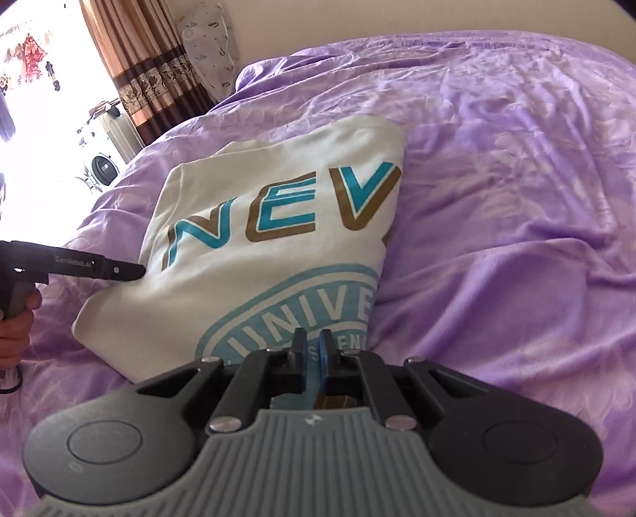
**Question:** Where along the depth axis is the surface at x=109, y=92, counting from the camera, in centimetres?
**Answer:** By my estimate, the surface at x=109, y=92 is 140.7 cm from the camera.

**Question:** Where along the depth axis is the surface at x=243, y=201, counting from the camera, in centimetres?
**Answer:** By my estimate, the surface at x=243, y=201 is 24.2 cm from the camera.

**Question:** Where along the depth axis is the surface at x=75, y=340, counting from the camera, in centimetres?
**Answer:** By my estimate, the surface at x=75, y=340 is 20.1 cm from the camera.

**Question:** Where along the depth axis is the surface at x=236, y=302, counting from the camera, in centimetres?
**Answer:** By my estimate, the surface at x=236, y=302 is 17.7 cm from the camera.

